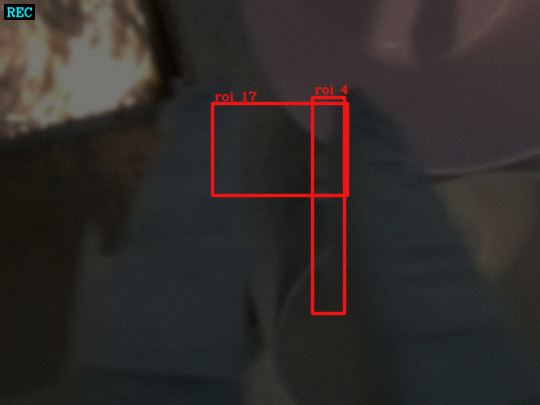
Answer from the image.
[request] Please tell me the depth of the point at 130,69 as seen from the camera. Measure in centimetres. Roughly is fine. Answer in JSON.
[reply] {"estimate_cm": 43}
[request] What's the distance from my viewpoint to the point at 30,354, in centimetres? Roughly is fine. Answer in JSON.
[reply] {"estimate_cm": 33}
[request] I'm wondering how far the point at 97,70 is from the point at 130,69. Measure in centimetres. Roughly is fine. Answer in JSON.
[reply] {"estimate_cm": 2}
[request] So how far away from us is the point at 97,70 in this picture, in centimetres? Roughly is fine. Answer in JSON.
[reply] {"estimate_cm": 43}
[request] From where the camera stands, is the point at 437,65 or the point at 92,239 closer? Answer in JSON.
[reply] {"estimate": "point at 437,65"}
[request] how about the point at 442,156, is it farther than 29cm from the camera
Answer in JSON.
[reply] {"estimate": false}
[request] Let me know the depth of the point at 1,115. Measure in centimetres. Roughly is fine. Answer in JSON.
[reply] {"estimate_cm": 44}
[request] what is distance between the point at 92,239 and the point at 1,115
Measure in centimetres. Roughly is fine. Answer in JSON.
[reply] {"estimate_cm": 12}
